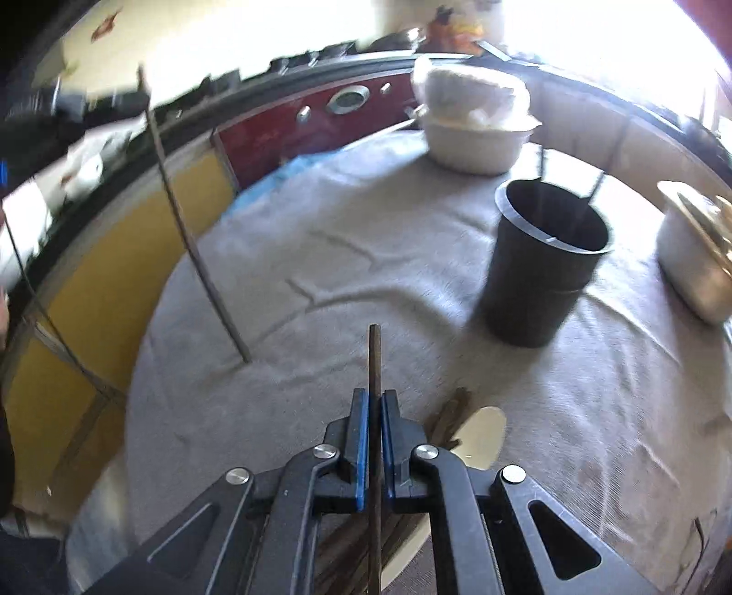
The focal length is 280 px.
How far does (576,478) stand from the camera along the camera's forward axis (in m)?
0.128

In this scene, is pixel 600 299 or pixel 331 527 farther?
pixel 600 299

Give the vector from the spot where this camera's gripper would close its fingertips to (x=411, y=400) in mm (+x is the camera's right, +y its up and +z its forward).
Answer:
(26, -16, 53)

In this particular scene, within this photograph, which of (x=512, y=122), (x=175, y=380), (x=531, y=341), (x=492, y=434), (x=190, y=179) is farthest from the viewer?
(x=190, y=179)

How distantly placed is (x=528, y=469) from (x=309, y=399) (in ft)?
0.521

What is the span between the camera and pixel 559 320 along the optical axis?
16.8 centimetres

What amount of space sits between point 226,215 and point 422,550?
1.493 feet

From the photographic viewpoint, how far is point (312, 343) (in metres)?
0.219

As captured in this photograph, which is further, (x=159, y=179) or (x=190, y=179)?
(x=190, y=179)

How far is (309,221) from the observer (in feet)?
1.029

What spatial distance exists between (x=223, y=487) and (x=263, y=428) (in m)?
0.138

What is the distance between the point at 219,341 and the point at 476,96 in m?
0.411

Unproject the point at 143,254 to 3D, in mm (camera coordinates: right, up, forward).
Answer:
(-375, 112, 342)

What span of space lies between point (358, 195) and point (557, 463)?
349 millimetres

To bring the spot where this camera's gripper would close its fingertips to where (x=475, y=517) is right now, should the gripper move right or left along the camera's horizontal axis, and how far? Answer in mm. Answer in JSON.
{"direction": "right", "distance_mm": 23}

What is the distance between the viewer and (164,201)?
329 mm

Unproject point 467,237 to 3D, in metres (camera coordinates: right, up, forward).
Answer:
(0.097, 0.085, 0.263)

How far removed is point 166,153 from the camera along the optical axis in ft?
0.939

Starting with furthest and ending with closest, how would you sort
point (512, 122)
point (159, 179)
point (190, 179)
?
point (190, 179) → point (159, 179) → point (512, 122)

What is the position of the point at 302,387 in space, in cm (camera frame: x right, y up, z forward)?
(-5.1, -4.8, 19.9)

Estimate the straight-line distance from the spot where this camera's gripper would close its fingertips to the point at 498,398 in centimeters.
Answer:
9.8

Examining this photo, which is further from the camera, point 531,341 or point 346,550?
point 531,341

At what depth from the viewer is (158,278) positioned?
0.384 metres

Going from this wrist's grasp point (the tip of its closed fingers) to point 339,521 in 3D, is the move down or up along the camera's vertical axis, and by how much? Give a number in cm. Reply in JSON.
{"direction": "down", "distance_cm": 8.7}

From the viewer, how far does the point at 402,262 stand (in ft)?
0.834

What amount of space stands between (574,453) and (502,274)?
0.134 meters

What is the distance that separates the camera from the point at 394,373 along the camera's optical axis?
19.6 centimetres
